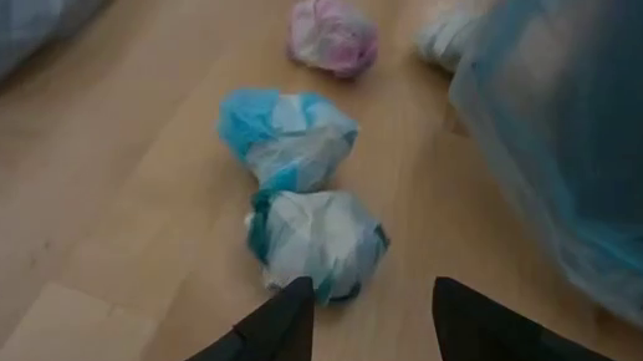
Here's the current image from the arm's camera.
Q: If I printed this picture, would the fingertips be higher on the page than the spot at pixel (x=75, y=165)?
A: No.
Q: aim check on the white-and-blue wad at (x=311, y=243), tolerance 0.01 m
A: No.
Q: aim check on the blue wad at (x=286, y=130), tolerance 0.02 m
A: No.
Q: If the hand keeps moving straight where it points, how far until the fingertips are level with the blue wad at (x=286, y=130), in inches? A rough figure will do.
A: Approximately 3 in.
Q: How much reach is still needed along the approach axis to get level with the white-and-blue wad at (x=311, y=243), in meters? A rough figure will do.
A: Approximately 0.04 m.
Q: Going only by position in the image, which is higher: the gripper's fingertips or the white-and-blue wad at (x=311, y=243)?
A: The white-and-blue wad at (x=311, y=243).
